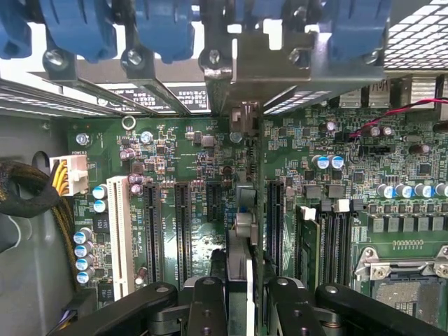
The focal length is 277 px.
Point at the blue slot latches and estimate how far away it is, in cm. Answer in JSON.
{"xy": [165, 29], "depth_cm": 5.9}
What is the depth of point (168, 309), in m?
0.092
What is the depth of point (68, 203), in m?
0.183
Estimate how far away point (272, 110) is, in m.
0.144
